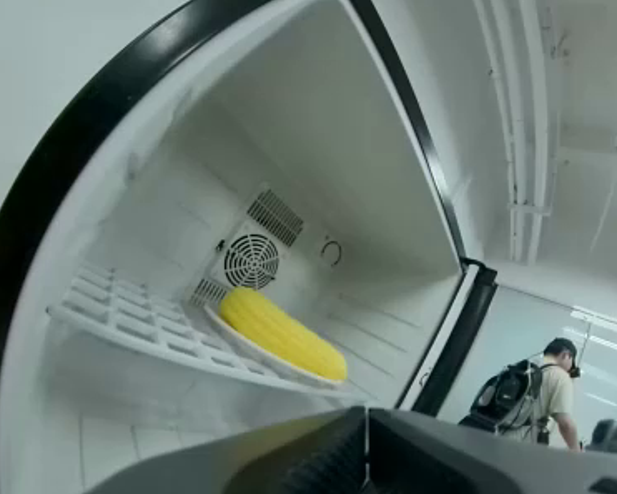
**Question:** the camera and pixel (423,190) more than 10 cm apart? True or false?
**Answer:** True.

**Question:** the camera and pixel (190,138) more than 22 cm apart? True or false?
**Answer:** True.

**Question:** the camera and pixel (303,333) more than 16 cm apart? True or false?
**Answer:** True.

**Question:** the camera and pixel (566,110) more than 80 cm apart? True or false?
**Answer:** True.

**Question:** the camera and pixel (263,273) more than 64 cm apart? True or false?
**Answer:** False.

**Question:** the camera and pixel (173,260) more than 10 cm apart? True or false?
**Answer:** True.

